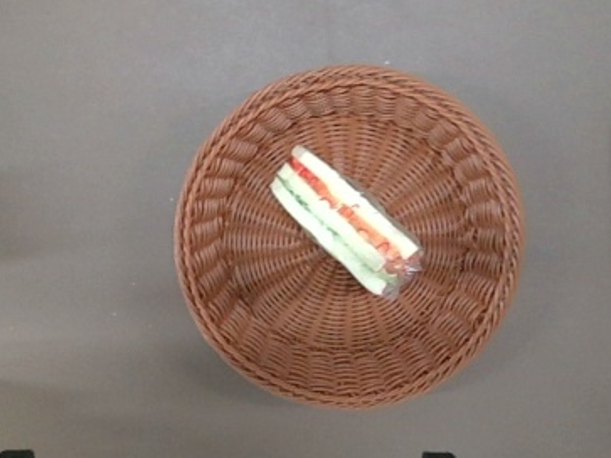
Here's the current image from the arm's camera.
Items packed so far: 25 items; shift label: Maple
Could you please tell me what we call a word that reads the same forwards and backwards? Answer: A palindrome
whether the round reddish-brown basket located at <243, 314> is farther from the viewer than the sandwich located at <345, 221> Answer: yes
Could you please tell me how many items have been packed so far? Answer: 25 items
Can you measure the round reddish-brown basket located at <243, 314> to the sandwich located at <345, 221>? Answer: About 15.3 cm.
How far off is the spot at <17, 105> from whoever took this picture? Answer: 59.0 cm.
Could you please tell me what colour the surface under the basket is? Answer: The surface under the basket is grey.
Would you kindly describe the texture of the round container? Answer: It has a woven texture, with strands radiating out from the centre.
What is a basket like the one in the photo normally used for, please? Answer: Holding or carrying items
